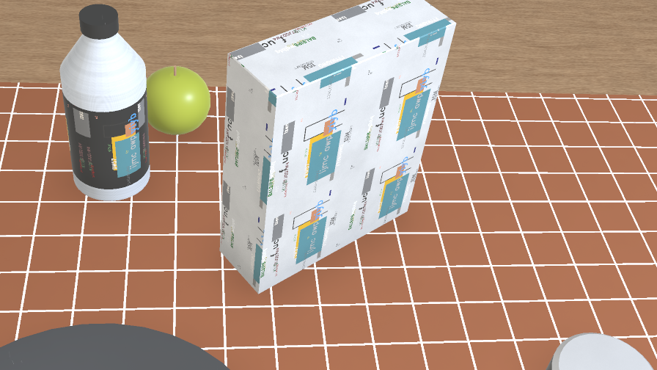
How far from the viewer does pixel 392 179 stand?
29.69 inches

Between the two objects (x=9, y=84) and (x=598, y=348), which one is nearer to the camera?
(x=598, y=348)

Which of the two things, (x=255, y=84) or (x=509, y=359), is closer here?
(x=255, y=84)

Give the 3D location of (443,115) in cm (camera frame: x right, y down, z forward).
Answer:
(12.4, -7.4, 92.2)

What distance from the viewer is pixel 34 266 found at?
718 millimetres

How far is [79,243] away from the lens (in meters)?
0.741

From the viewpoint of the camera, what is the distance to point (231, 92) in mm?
622

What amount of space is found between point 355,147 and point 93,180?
0.804 feet

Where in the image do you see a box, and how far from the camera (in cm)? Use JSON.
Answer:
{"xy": [326, 133], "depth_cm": 64.1}

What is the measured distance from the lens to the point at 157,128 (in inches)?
32.69

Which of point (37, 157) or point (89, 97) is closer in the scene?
point (89, 97)

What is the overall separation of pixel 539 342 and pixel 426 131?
0.660 feet

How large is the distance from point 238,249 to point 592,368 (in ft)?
0.975

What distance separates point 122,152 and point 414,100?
10.05 inches

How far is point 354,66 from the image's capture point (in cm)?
61.1

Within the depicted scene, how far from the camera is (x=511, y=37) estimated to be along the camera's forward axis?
2391 millimetres

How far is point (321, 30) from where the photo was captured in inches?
25.02

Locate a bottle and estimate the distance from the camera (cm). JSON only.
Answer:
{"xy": [105, 109], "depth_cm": 70.5}

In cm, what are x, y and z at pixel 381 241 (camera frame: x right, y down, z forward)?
(4.8, 5.2, 78.3)
